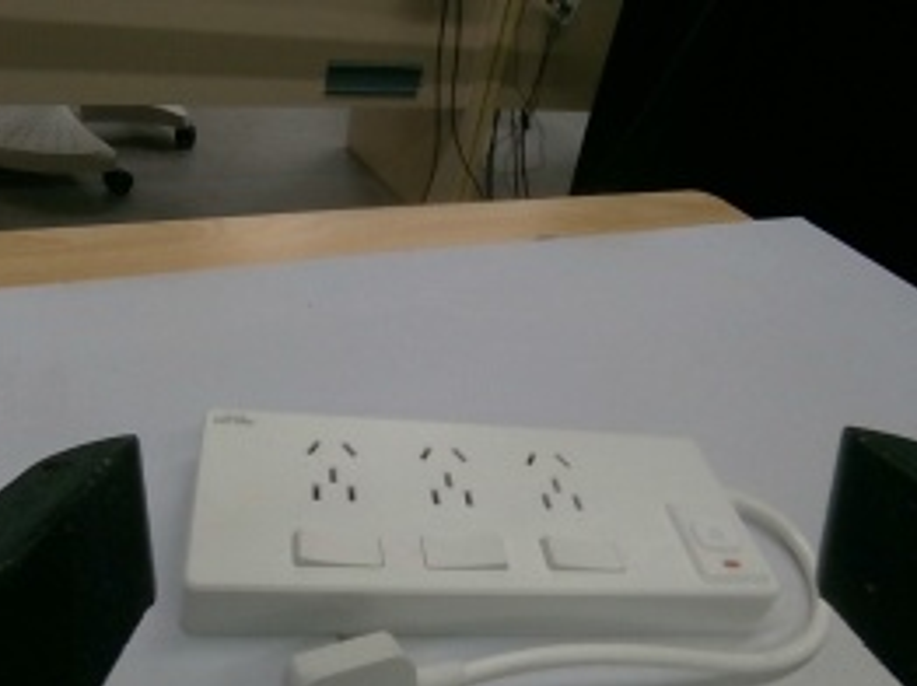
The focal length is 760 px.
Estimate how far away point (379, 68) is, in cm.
158.6
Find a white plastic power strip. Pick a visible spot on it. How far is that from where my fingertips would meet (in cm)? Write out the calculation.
Where the fingertips would meet: pixel (475, 463), depth ≈ 11.2 cm
White plastic power strip: pixel (397, 526), depth ≈ 26.4 cm
Ahead = object depth − fingertip depth = 26.4 − 11.2 = 15.2 cm
Right of the fingertips ≈ -1.3 cm
Down from the fingertips ≈ 3.1 cm
Straight-line distance = √(ahead² + right² + down²) = √(15.2² + (-1.3)² + 3.1²) = 15.6 cm
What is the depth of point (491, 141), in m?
1.81
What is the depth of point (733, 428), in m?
0.39
